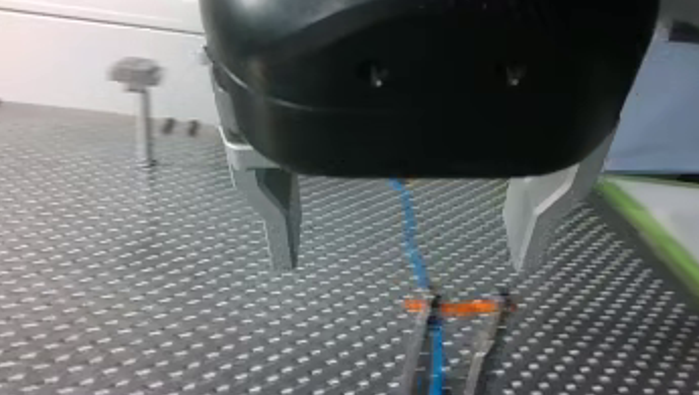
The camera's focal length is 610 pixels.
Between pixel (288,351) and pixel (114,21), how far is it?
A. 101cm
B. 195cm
A. 101cm
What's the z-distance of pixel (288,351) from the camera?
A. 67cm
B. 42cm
B. 42cm
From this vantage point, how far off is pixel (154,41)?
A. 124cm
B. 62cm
A. 124cm
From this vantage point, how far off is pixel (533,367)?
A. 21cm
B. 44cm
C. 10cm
B. 44cm
